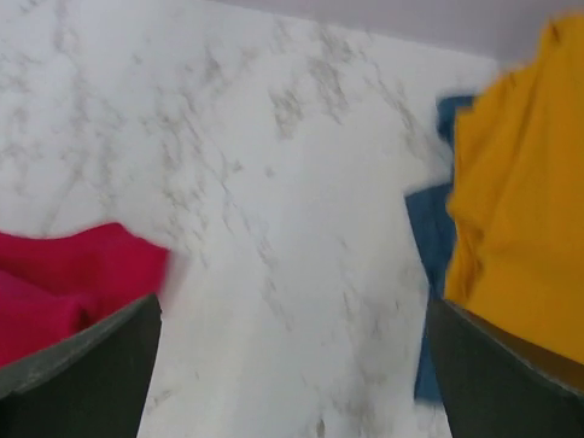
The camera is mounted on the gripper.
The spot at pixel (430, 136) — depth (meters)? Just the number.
0.372
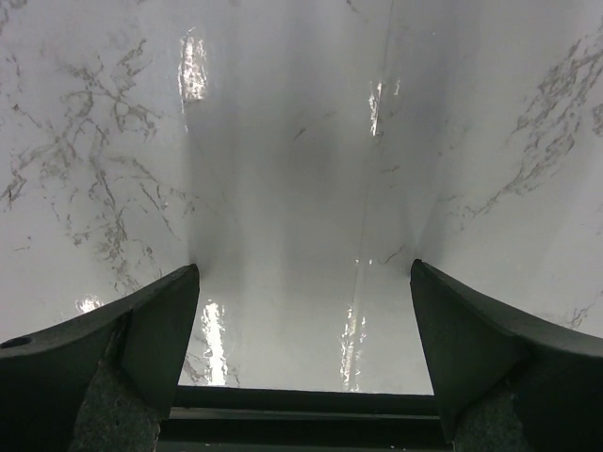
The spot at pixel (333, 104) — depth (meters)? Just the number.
0.124
